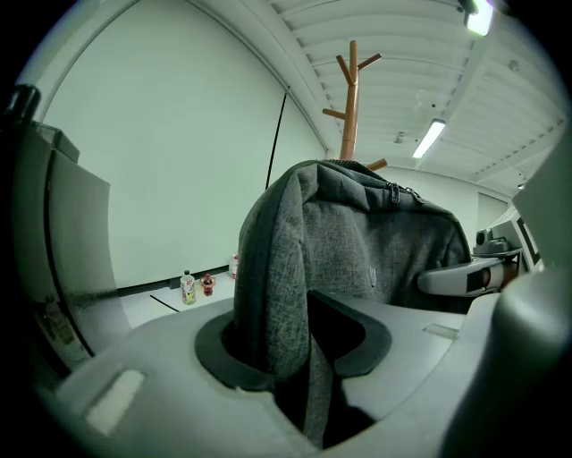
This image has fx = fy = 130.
closest to cam between pixel [386, 122] and pixel [210, 291]?
Options: pixel [210, 291] | pixel [386, 122]
pixel [210, 291]
what's the real distance pixel [322, 131] to pixel [252, 132]
Options: 36.9 inches | 66.0 inches
66.0 inches
Guess how far pixel [332, 144] is from the lens.
Options: 97.9 inches | 188.2 inches
97.9 inches
distance from camera to pixel [208, 125]?
Options: 28.0 inches | 41.1 inches
28.0 inches
How much distance separates the camera from pixel [213, 284]?
Options: 54.5 inches | 36.0 inches
36.0 inches
Please tell me the depth of pixel [322, 131] as seen from the camera.
Options: 83.1 inches | 143.5 inches
83.1 inches
what is distance of pixel [252, 132] to the camera
Options: 176.4 inches | 41.1 inches | 19.8 inches | 85.2 inches
41.1 inches
